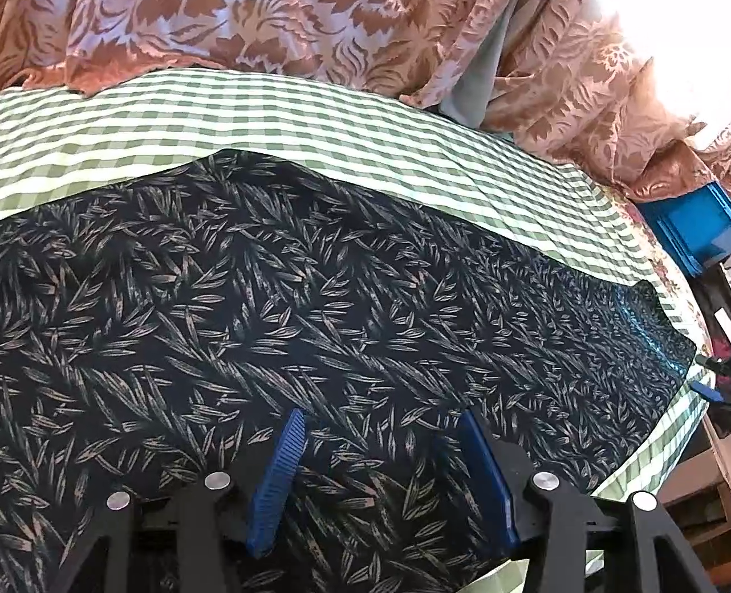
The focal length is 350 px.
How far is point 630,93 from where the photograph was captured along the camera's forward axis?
1.650ft

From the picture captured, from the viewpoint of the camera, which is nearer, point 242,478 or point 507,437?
point 242,478

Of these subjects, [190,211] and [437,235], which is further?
[437,235]

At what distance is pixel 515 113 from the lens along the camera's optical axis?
493 millimetres

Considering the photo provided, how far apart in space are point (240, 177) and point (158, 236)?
2.36 inches

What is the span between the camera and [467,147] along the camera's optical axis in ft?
1.462

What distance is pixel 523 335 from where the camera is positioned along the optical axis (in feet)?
0.677

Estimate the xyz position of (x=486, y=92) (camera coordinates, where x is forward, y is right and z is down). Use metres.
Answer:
(0.440, 0.173, -0.309)

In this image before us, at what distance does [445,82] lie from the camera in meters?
0.411

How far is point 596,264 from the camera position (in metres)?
0.413

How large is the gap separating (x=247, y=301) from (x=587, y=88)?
64.2 cm

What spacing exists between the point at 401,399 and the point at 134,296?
124 mm

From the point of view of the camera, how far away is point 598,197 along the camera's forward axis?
2.008 feet

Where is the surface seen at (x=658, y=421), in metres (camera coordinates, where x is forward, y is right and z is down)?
(0.217, 0.261, 0.105)

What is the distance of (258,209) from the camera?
185mm

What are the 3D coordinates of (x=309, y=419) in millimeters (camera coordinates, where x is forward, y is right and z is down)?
(124, -21, 45)

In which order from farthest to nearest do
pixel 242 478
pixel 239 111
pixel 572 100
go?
pixel 572 100 > pixel 239 111 > pixel 242 478

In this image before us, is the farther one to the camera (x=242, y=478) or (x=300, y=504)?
(x=300, y=504)

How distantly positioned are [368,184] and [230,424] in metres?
0.219

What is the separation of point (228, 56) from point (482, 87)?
36.2 cm

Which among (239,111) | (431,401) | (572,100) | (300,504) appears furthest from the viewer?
(572,100)

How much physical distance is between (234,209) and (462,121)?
449mm

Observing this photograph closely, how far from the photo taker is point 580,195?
58.3cm
